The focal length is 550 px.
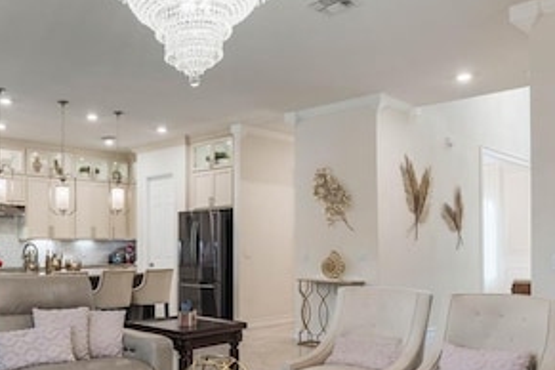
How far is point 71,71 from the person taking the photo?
17.0ft

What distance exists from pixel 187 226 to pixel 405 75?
3.73 meters

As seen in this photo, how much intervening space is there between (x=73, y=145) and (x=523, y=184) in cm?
786

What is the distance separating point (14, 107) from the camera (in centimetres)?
639

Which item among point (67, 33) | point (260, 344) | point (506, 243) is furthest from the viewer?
point (506, 243)

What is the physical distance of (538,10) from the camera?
14.3 ft

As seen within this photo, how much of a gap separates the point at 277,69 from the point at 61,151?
477 centimetres

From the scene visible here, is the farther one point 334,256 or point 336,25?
point 334,256

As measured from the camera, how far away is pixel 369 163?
6455mm

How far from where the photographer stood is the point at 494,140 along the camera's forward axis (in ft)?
29.1

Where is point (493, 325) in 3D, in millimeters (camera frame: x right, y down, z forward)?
(1223, 833, 3366)

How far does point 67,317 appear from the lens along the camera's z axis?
11.0ft

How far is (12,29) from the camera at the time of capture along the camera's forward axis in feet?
13.6

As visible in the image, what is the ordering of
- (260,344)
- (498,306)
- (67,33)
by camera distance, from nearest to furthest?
(498,306) < (67,33) < (260,344)

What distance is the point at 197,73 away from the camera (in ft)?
8.11

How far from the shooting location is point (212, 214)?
767cm

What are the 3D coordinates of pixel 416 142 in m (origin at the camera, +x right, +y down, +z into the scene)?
(1.62, -0.47, 7.16)

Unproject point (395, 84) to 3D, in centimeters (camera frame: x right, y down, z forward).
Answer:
(117, -100, 615)

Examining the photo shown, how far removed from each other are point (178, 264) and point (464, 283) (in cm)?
401

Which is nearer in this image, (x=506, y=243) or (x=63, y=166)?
(x=63, y=166)

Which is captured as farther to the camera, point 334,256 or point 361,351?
point 334,256

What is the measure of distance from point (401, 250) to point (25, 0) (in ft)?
15.6

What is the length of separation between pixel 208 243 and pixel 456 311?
15.2 ft
